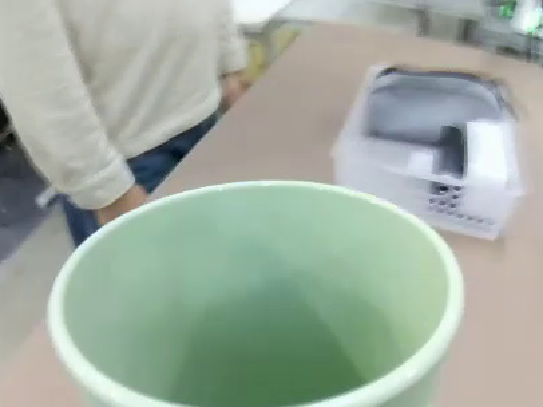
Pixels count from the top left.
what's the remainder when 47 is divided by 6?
5
How far does the camera sit from the spot at [221, 346]? Report lengths in inches.
About 5.2 in.
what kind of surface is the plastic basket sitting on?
a brownish tabletop
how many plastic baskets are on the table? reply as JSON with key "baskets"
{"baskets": 1}
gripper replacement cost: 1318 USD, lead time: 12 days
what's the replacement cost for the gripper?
The gripper replacement costs 1318 USD.
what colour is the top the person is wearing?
cream / off-white
How far into the scene is the pale green cup at [253, 358], counting from the camera? Report lengths in inches.
Around 5.3 in.
The spot at [538, 380] and the spot at [331, 42]: how much farther off is the second one? Report lengths in inches.
Estimated 25.7 in.
